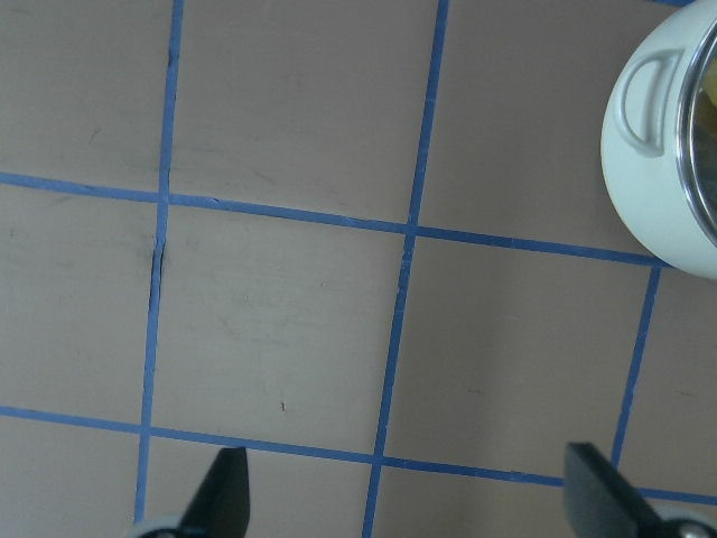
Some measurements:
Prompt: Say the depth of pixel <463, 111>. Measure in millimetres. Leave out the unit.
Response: 484

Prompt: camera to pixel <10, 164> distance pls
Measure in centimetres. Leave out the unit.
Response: 49.7

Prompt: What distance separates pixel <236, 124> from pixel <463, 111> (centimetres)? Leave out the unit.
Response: 21.3

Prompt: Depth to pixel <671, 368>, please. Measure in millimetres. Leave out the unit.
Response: 515

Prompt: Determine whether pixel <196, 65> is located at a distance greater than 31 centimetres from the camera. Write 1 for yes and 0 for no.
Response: 1

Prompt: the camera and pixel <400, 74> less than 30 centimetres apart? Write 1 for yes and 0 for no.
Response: 0

